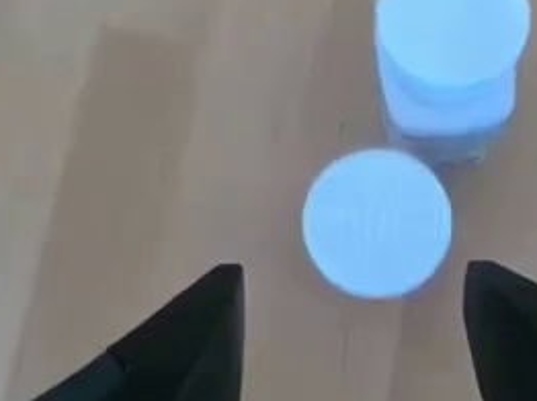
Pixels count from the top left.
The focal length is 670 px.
The real-world width of the white cap at pixel (378, 215) is close to 0.037m.
Between the white bottle at pixel (451, 1) and the white cap at pixel (378, 215), the distance is 0.058m.
The white bottle at pixel (451, 1) is at a depth of 0.169m.
